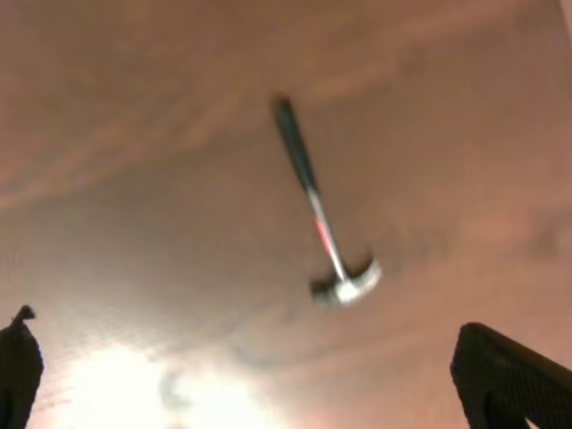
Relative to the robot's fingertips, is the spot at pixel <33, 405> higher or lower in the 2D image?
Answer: In the 2D image, the spot at pixel <33, 405> appears lower than the robot's fingertips.
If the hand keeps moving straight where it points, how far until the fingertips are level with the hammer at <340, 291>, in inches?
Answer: 9.9in ahead.
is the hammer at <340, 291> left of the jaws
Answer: No
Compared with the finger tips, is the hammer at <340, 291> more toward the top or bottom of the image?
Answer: The hammer at <340, 291> is closer to the top edge than the finger tips.
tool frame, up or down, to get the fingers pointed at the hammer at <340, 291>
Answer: It's down in the gripper's frame.
